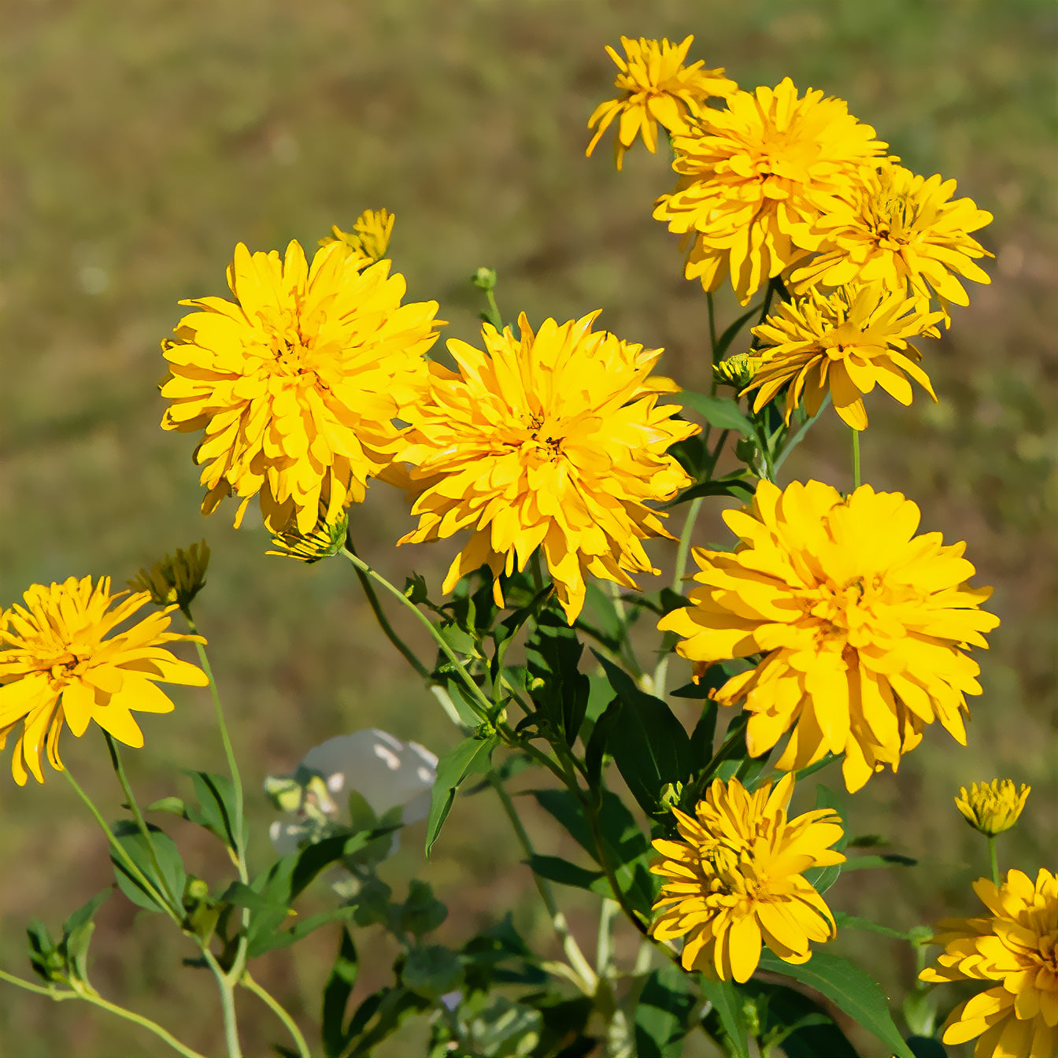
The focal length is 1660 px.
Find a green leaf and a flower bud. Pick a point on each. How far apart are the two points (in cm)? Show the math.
Green leaf: pixel (646, 743), depth ≈ 45.9 cm
Flower bud: pixel (993, 805), depth ≈ 45.2 cm
Difference in the image plane ≈ 9.5 cm
Depth difference = 45.9 − 45.2 = 0.7 cm
Straight-line distance = √(difference in the image plane² + depth difference²) = √(9.5² + 0.7²) = 9.5 cm
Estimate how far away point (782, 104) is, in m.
0.470
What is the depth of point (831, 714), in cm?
38.3
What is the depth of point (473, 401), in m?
0.419
